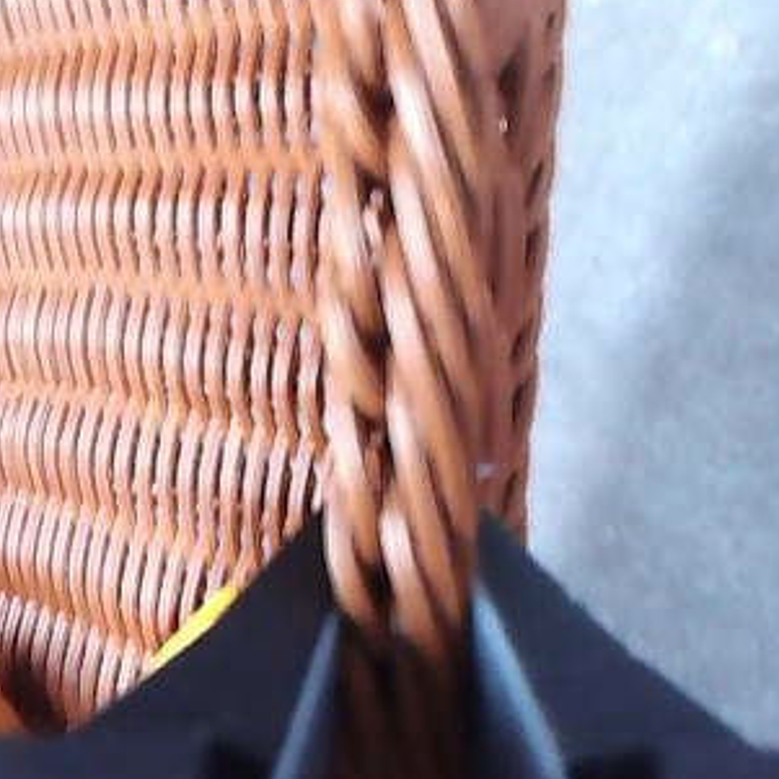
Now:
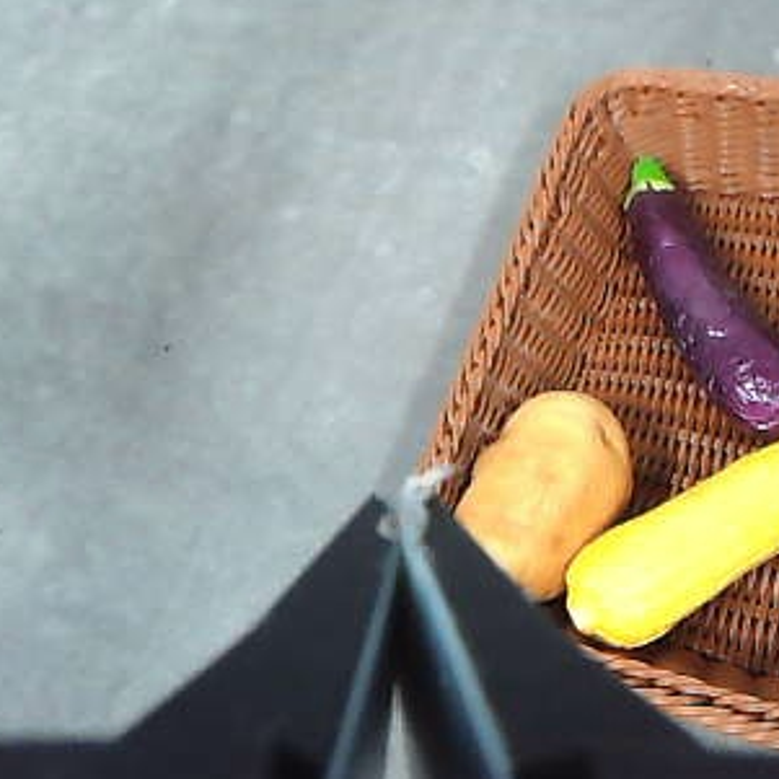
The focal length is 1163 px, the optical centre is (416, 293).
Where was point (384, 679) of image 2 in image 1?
on the gripper
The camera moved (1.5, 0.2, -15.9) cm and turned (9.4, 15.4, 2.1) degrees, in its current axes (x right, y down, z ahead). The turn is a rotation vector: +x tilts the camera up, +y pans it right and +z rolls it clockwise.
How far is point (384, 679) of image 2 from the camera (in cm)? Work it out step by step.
Match in image 1: it moves with the camera, so can't triangulate
Estimated depth ≈ 10.3 cm
